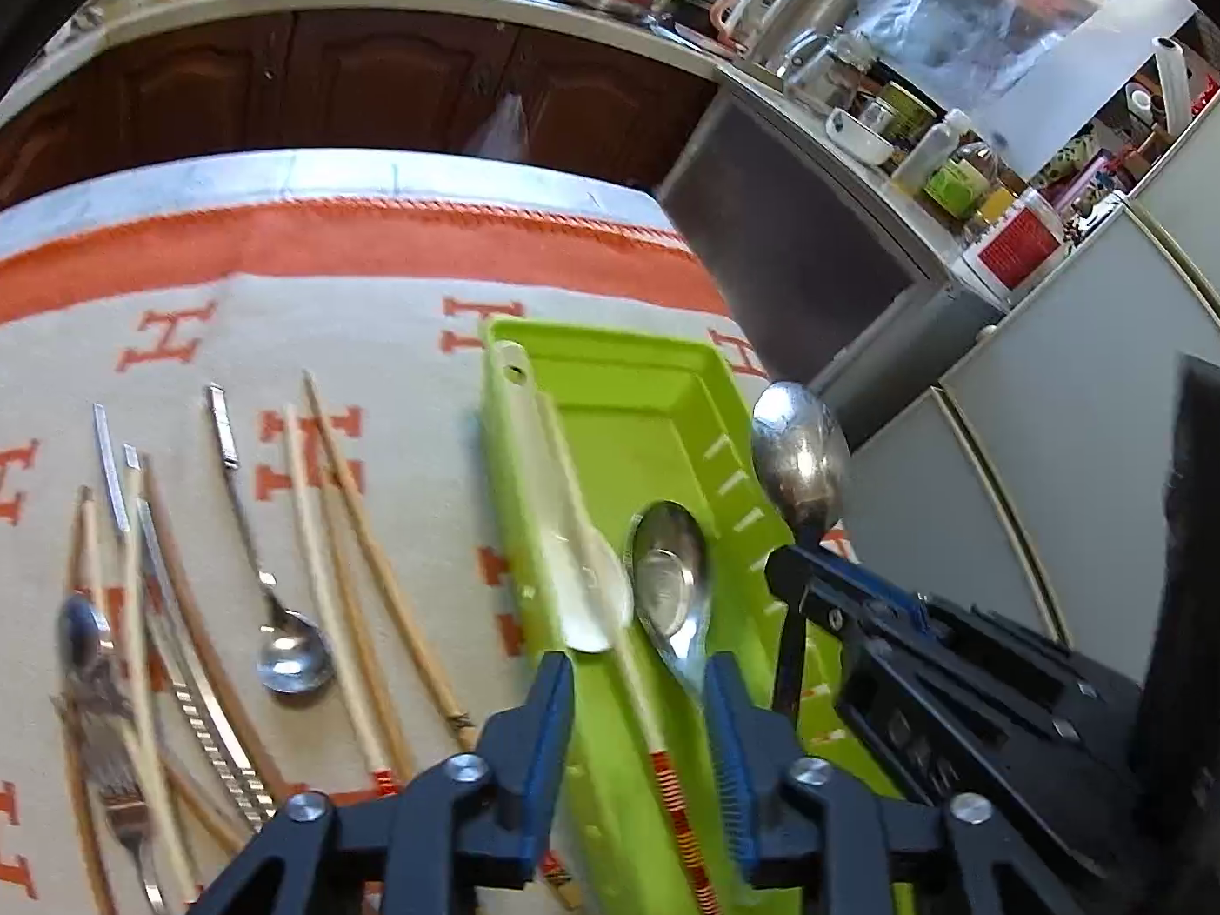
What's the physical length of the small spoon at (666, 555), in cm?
8.0
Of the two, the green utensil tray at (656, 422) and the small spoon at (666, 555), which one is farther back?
green utensil tray
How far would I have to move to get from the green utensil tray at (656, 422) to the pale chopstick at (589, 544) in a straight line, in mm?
95
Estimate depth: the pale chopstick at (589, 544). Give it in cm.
20.5
